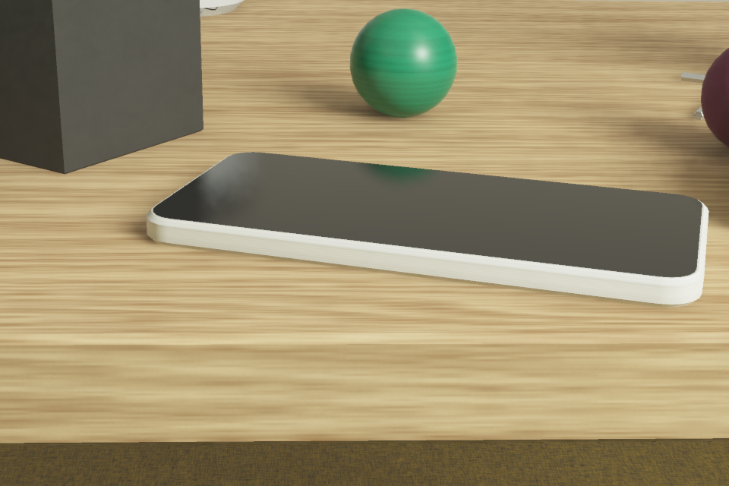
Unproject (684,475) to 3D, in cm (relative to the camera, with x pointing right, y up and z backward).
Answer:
(49.6, -36.1, -184.8)

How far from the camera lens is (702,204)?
1.160 ft

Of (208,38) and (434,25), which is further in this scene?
(208,38)

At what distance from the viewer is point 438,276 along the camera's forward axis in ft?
1.032

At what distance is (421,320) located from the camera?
0.954 feet

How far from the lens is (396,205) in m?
0.348

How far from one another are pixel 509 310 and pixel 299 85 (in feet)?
0.842

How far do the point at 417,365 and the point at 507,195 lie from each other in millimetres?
91

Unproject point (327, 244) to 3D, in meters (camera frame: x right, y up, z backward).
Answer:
(-0.010, -0.001, -0.321)

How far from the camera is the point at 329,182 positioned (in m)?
0.368

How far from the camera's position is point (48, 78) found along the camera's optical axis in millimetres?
389

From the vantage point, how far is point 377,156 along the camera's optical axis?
0.426 meters

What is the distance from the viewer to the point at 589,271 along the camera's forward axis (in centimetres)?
30.3

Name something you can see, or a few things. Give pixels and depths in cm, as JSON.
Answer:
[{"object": "ball", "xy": [403, 62], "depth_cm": 45.3}]

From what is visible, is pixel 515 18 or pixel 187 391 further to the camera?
pixel 515 18

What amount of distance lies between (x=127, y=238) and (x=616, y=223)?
13.9cm

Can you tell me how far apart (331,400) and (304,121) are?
0.667 feet

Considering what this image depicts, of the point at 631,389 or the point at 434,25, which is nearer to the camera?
the point at 631,389
